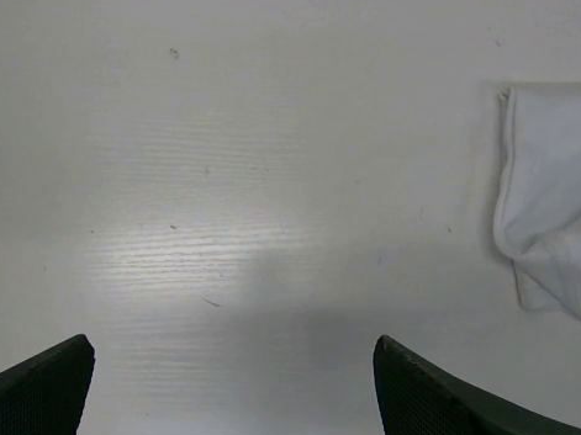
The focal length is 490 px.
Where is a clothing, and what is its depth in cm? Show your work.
Pixel: (576, 191)
Edges: (568, 84), (568, 312)
Size in pixels = 312 − 84 = 228 px
Actual size ≈ 15.2 cm
Depth = focal length × actual size ÷ size in pixels = 490 × 15.2 ÷ 228 = 32.7 cm
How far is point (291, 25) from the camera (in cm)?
32.2
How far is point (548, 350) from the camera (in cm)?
32.4
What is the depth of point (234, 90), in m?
0.33
